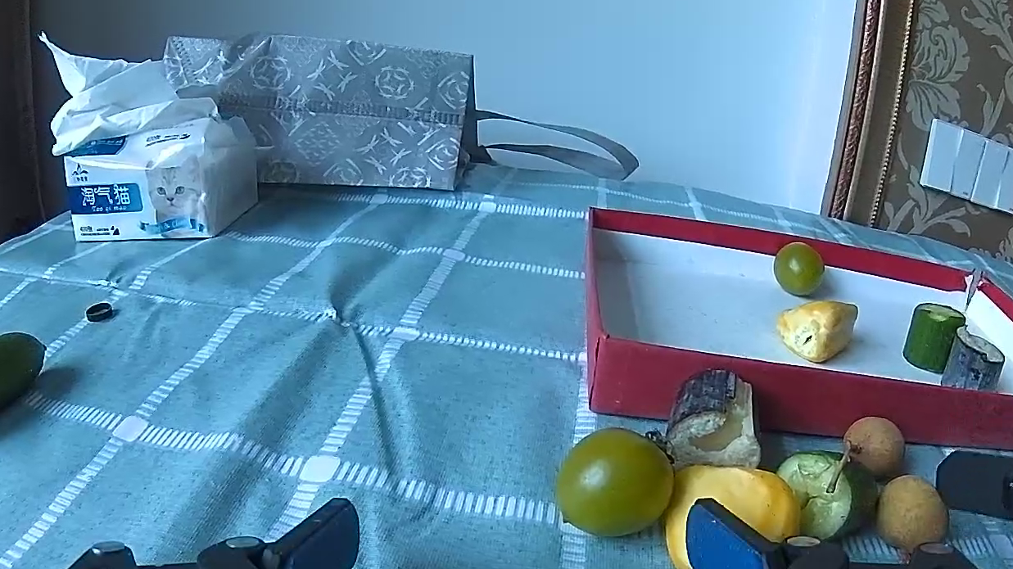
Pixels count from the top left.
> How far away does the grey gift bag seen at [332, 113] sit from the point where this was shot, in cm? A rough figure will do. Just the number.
47
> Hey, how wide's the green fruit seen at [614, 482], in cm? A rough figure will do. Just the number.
3
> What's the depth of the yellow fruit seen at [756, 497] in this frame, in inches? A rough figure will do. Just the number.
7
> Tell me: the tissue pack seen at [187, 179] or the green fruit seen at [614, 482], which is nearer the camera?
green fruit
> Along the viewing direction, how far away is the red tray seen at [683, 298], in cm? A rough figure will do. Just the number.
35
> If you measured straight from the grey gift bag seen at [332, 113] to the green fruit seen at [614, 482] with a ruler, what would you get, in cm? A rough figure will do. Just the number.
42
